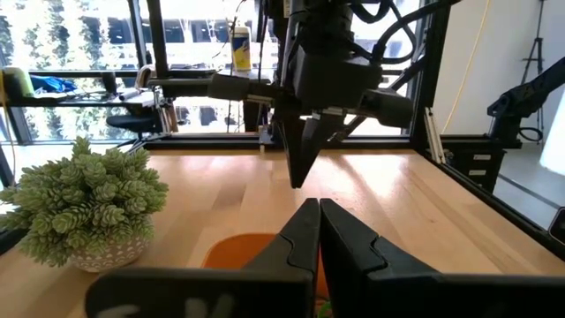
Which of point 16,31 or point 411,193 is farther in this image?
point 16,31

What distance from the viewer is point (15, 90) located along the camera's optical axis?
1877 mm

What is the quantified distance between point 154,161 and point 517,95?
0.91m

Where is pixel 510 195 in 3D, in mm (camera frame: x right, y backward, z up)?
(1844, -2312, -273)

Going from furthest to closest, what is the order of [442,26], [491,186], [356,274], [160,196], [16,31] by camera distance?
[16,31]
[491,186]
[442,26]
[160,196]
[356,274]

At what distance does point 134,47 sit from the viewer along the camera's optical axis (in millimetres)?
2822

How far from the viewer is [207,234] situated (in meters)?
0.41

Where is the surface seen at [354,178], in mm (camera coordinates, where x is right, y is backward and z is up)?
(142, -584, -34)

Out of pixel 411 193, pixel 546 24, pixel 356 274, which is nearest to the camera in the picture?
pixel 356 274

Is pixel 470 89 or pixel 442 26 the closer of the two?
pixel 442 26

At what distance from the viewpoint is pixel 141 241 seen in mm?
319

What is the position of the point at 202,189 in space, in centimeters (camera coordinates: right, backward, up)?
(-15.6, -54.0, -5.2)

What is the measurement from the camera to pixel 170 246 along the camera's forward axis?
38.1 cm

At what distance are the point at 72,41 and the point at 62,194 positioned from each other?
3.20 m

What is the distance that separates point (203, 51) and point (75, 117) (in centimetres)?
203.5

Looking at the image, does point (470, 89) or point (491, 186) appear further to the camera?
point (470, 89)

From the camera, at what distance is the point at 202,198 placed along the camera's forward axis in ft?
1.66

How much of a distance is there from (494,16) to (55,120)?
4.97 meters

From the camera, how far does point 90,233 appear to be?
278mm

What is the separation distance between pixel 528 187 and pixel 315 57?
120.66 inches

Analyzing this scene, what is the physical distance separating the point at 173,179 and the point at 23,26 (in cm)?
311.6

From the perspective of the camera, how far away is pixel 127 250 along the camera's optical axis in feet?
1.04

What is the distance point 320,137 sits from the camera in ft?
0.87
